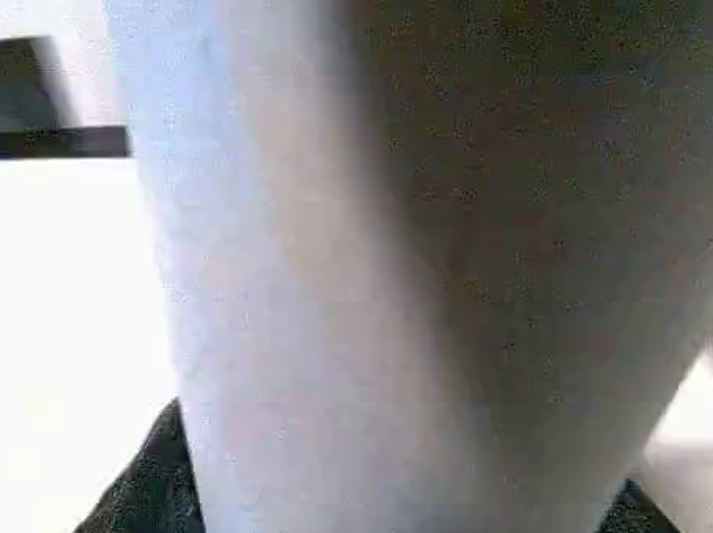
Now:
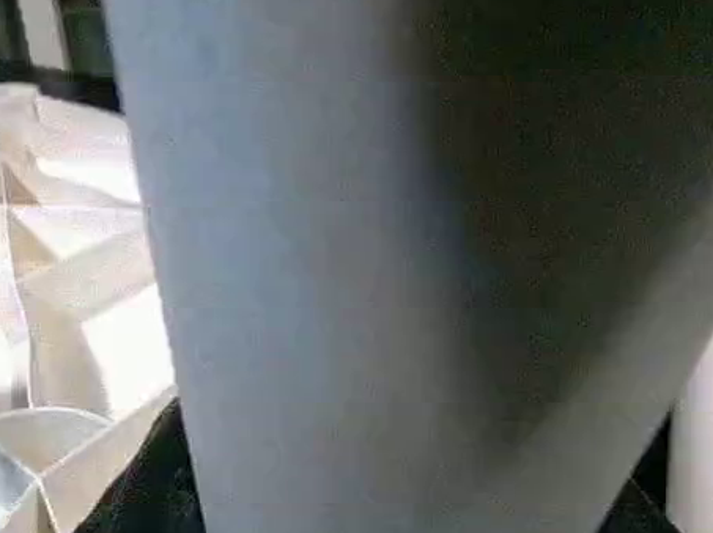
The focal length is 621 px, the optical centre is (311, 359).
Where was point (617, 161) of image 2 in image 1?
on the gripper
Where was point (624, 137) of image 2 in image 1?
on the gripper
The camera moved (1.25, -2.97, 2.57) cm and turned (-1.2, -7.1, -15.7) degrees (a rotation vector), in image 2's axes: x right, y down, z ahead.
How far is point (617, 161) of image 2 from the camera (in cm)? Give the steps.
Match in image 1: it moves with the camera, so can't triangulate
Estimated depth ≈ 3.8 cm
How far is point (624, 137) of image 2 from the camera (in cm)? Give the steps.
Match in image 1: it moves with the camera, so can't triangulate
Estimated depth ≈ 3.7 cm
